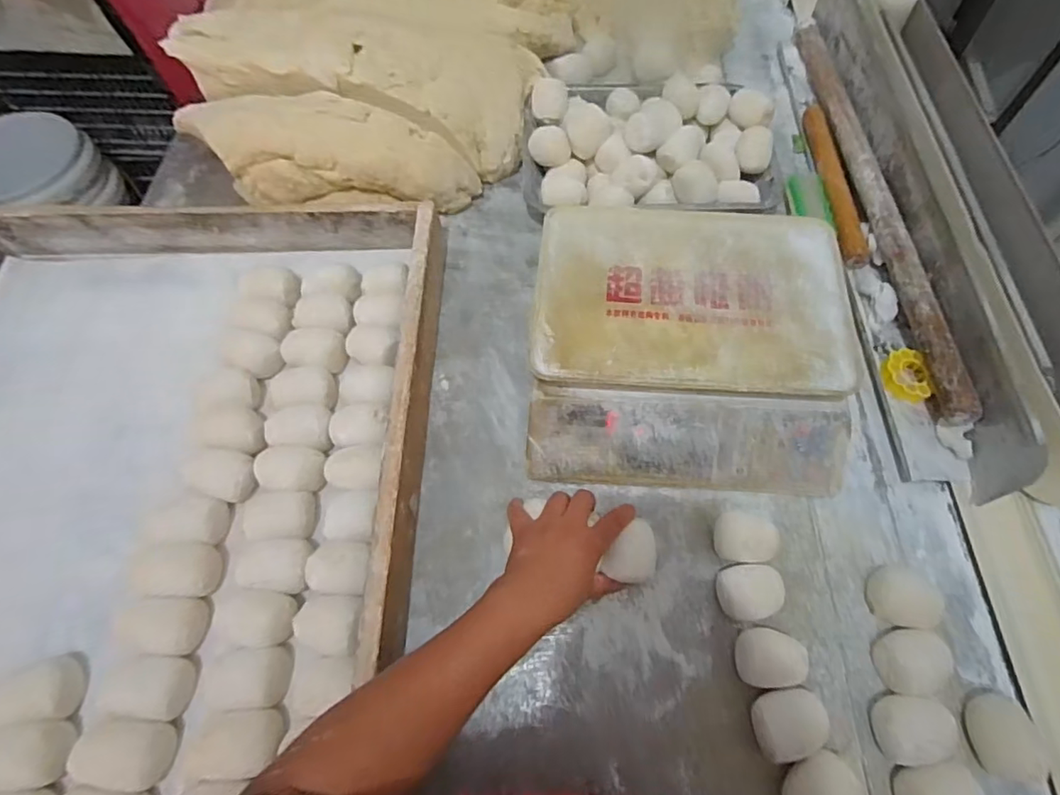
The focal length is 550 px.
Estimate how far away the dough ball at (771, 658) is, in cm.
50.0
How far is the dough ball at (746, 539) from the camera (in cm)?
54.5
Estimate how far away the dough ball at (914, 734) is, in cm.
47.4
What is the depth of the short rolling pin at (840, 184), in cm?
79.0
